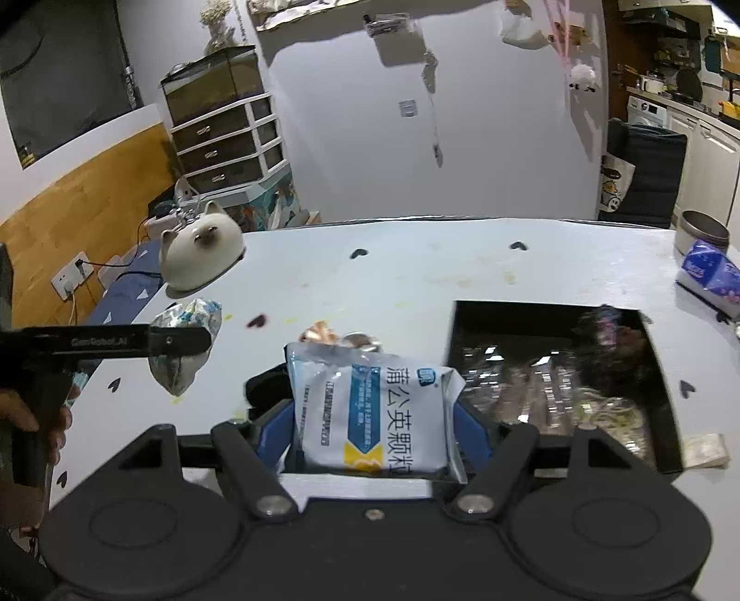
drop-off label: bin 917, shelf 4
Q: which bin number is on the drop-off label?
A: the label says bin 917.
Q: Checking: how far is the spot at (555, 370) from my camera right now? (in centimetres)
A: Roughly 29.4 centimetres.
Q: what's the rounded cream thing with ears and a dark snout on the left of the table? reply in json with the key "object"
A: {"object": "a cat-shaped item"}
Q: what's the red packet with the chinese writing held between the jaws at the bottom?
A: it's white and blue, not red
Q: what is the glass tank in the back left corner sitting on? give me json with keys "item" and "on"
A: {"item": "glass tank", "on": "white drawer unit with dark drawers"}
